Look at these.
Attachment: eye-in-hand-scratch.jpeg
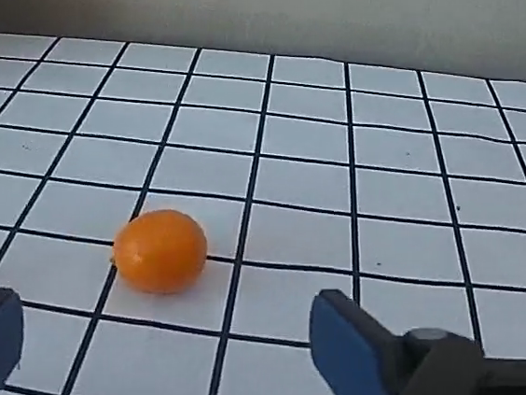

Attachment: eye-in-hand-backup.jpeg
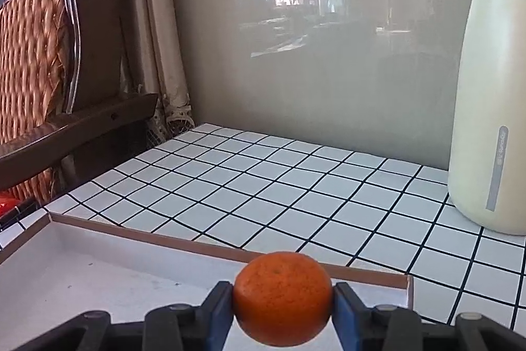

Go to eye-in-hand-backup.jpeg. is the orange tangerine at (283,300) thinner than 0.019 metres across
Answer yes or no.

No

